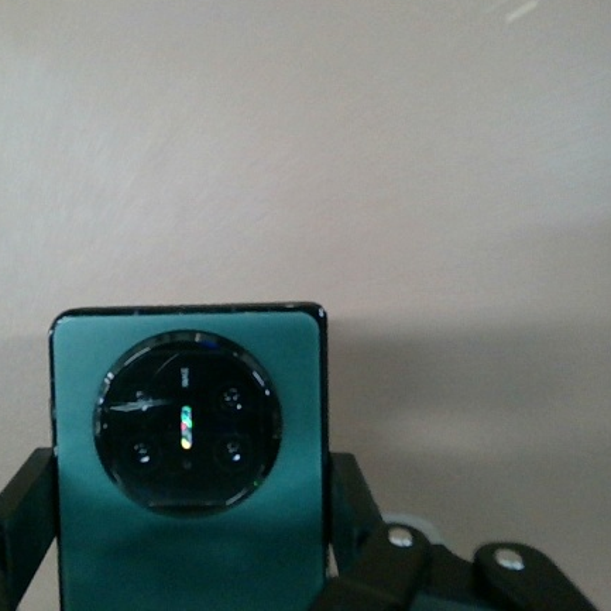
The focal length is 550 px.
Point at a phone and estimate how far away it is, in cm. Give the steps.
Location: (189, 407)
Edges: (57, 460), (328, 456)
Span in the image = √((328 - 57)² + (460 - 456)²) = 271 px
Real span ≈ 7.1 cm
Depth = focal length × real span / span in the image = 550 × 7.1 / 271 = 14.4 cm
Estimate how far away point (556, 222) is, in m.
0.21
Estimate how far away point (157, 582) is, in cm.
14.3
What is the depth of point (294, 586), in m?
0.14
